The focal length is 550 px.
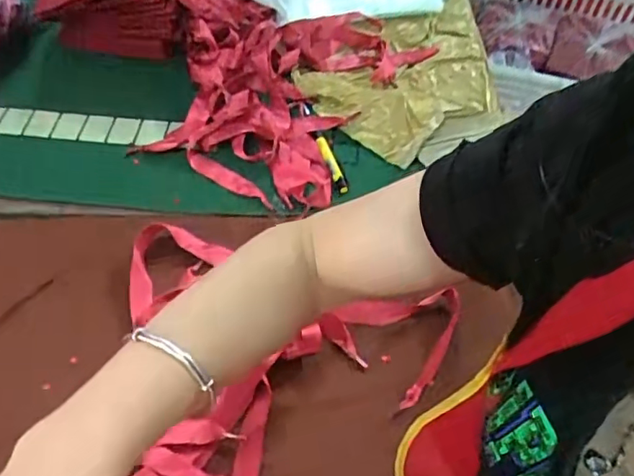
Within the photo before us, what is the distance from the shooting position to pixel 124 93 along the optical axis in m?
0.804

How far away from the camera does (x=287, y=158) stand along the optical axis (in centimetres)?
59.4

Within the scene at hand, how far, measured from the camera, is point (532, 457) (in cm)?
25.1

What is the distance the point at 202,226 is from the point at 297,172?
0.114 meters

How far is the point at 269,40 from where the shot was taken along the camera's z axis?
0.672 meters

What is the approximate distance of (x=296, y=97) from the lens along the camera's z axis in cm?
65.7

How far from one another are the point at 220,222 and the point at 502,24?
3.001 ft

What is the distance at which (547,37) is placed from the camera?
3.783 feet

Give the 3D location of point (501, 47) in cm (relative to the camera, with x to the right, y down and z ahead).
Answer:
(37.8, -38.8, 112.9)

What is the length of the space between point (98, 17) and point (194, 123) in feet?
0.645

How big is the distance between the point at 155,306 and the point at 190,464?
14.0 cm

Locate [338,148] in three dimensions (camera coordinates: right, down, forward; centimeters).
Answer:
(2.4, -10.0, 61.7)

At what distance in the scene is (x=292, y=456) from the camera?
44.4 cm

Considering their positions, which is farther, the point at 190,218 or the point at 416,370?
the point at 190,218

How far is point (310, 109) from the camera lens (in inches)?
25.87

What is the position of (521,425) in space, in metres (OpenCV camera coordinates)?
(0.095, 0.087, 0.257)

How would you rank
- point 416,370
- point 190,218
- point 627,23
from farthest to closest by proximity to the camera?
point 627,23 > point 190,218 > point 416,370

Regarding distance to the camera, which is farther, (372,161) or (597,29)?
(597,29)

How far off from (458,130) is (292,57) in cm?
22.6

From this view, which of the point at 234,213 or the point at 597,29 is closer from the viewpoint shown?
the point at 234,213

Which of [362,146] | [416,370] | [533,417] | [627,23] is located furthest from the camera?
[627,23]

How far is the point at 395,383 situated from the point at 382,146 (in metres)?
0.265

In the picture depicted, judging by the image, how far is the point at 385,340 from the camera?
490 mm
